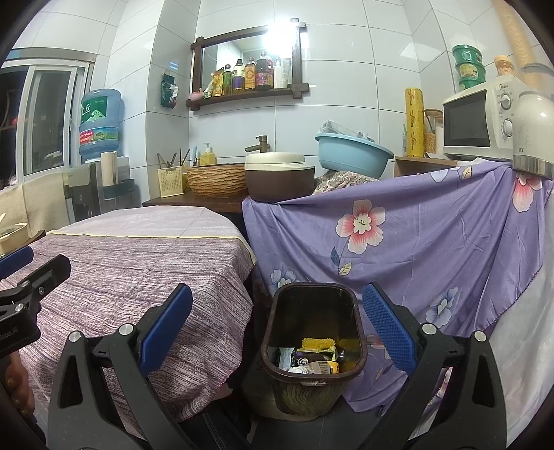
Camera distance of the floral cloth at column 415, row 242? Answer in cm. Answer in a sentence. Looking through the camera, the floral cloth at column 415, row 242 is about 45.6 cm away.
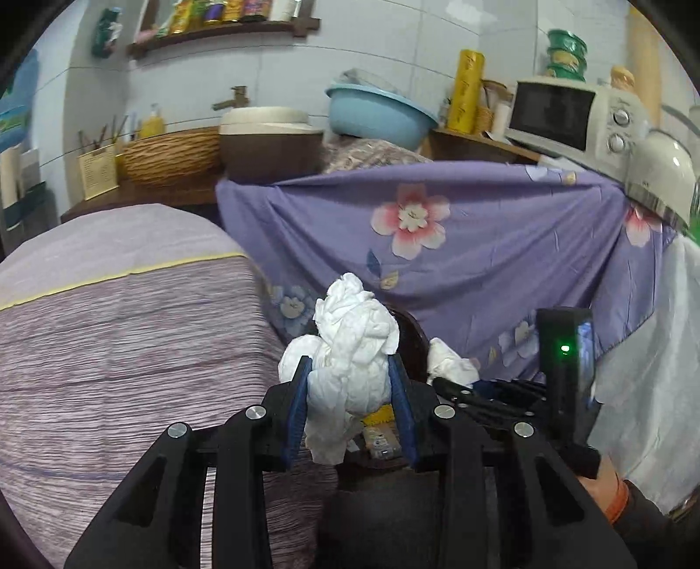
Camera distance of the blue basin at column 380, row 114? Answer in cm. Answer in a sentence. Looking through the camera, the blue basin at column 380, row 114 is about 57.9 cm away.
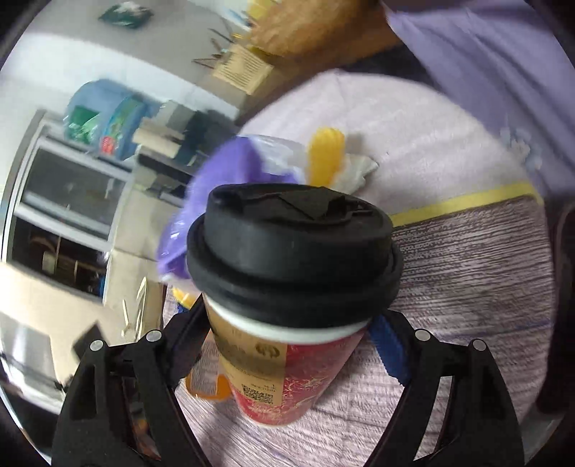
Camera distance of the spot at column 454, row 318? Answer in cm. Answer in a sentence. Looking through the camera, the spot at column 454, row 318 is about 11.1 cm away.
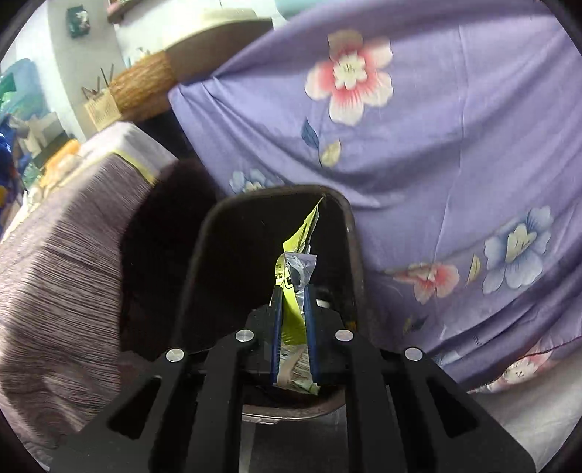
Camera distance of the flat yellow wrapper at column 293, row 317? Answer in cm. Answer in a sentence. Looking through the camera, the flat yellow wrapper at column 293, row 317 is about 11.8 cm away.
